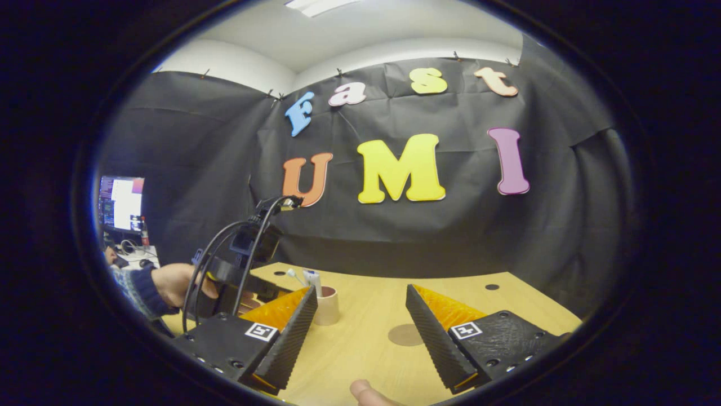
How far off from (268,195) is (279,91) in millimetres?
1139

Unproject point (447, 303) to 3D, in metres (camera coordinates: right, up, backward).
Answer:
(0.058, -0.075, -0.098)

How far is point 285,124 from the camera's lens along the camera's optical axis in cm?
104.1

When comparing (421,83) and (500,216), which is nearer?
(500,216)

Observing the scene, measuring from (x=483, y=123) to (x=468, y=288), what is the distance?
2.444 ft

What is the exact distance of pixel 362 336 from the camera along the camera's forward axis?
30.6cm

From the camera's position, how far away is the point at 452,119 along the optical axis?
634mm

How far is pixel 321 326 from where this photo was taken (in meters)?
0.341

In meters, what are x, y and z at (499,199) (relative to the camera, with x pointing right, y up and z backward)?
(0.507, 0.034, -0.532)

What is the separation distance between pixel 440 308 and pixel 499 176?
662 millimetres

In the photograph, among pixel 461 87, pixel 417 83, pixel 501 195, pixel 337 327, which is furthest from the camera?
pixel 417 83

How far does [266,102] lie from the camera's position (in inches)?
42.73

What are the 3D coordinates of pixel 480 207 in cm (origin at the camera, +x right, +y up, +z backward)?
(43.5, 0.0, -56.7)

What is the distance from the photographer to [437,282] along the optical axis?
0.604 meters

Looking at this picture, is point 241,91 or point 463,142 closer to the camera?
point 463,142

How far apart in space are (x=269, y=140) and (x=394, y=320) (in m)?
1.281

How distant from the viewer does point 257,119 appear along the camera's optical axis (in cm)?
103.9

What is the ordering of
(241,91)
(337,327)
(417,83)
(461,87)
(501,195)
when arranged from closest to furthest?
(337,327) < (501,195) < (461,87) < (417,83) < (241,91)

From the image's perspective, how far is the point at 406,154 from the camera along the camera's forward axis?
0.706 meters

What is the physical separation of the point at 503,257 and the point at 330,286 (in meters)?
0.701

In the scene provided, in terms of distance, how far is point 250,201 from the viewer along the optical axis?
1.009 metres

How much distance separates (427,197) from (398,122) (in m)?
0.418
